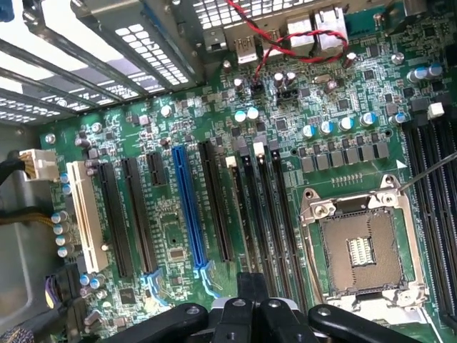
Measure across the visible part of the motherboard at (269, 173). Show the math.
Real span ≈ 26.8 cm
Edge pixels: (61, 172), (411, 175)
Span in the image = sqrt((411 - 61)^2 + (175 - 172)^2) = 350 px
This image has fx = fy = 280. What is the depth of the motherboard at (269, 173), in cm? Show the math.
Distance from the camera = focal length * real span / span in the image = 280 * 26.8 / 350 = 21.4 cm
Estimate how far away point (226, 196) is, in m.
0.21
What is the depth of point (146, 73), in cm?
17.3
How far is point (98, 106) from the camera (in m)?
0.22
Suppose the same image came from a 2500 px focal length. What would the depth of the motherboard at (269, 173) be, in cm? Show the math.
Distance from the camera = focal length * real span / span in the image = 2500 * 26.8 / 350 = 191.4 cm
